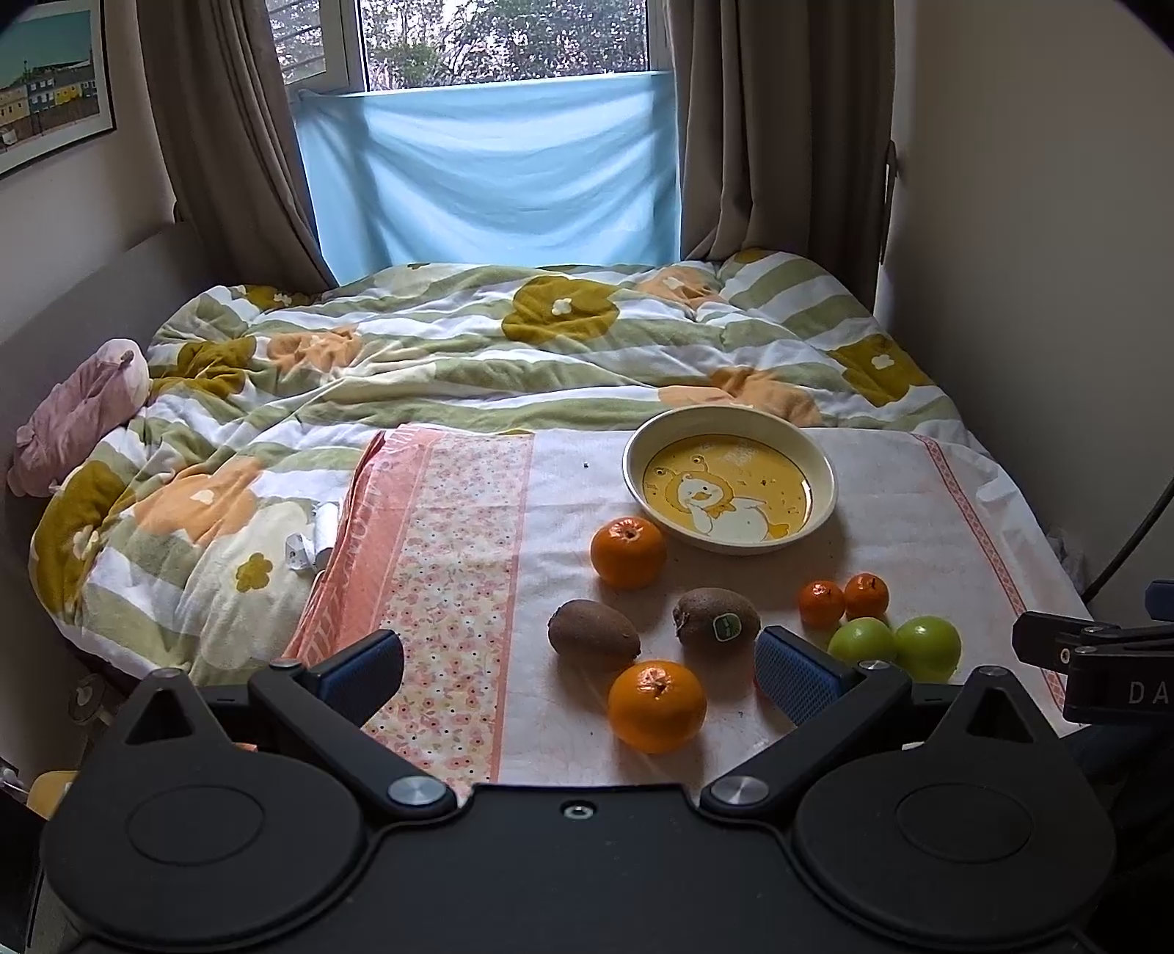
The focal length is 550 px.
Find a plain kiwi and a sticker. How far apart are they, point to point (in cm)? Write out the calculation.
Plain kiwi: at (593, 634), depth: about 36.6 cm
Sticker: at (727, 624), depth: about 36.1 cm
Gap in the image plane: about 9.2 cm
Depth gap = 36.6 - 36.1 = 0.5 cm
Distance = sqrt(gap in the image plane^2 + depth gap^2) = sqrt(9.2^2 + 0.5^2) = 9.2 cm
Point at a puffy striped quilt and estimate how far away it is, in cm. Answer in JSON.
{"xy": [156, 561], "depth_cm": 67.8}
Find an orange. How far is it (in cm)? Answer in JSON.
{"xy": [654, 700], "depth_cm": 31.4}
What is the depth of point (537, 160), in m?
1.41
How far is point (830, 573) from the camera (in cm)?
43.2
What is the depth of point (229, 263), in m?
1.36
